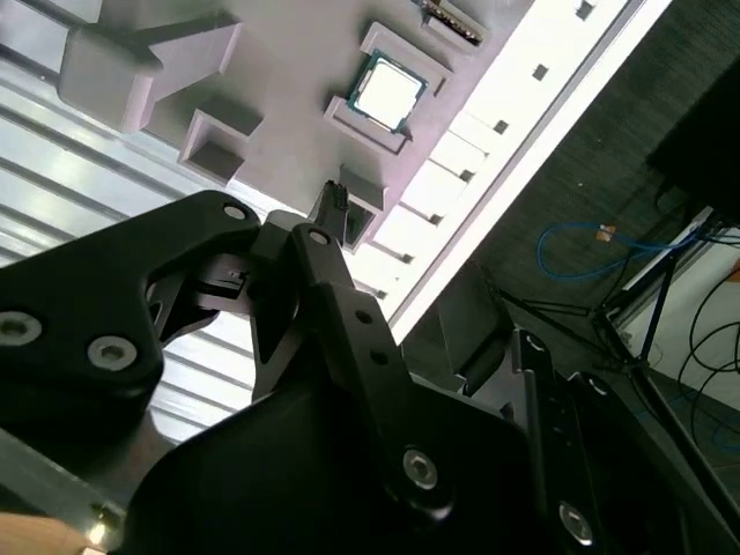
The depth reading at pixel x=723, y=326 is 129.4 centimetres.
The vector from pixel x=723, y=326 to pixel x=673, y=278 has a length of 26.3 centimetres.
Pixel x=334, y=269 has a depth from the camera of 10.7 centimetres.
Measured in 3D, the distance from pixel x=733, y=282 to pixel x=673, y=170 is 36.0 centimetres.
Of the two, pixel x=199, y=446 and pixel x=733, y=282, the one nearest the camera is pixel x=199, y=446.
